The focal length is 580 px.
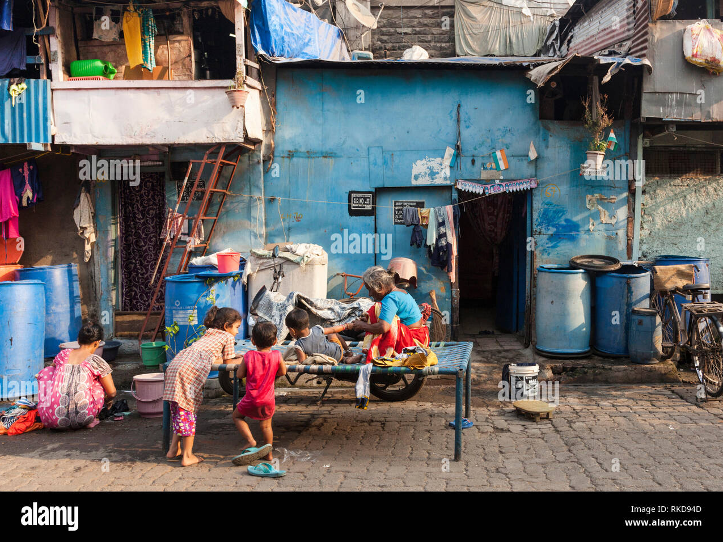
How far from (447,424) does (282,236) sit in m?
4.62

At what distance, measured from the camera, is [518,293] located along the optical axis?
1006cm

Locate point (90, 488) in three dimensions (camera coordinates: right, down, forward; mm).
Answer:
(-2083, 1675, 4487)

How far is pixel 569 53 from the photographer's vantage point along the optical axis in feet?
39.9

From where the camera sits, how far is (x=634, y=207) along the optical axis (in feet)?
30.5

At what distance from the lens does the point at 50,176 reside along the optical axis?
9.96m

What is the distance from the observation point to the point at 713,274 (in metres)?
9.36

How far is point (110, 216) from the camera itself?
9.71 meters

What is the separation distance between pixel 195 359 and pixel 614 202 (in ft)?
23.4

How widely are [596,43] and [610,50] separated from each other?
0.96 metres

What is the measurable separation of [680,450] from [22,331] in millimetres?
7271

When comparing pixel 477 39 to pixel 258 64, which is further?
pixel 477 39

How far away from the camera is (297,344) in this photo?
571 cm

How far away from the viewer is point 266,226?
9491mm

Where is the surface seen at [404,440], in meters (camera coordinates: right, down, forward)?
(0.40, 1.61, 5.54)

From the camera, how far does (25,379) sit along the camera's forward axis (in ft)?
23.5

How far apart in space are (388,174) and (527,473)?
5.73 metres

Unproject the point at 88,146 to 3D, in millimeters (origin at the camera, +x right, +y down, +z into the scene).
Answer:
(-4297, -1961, 9201)

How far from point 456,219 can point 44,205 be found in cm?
699
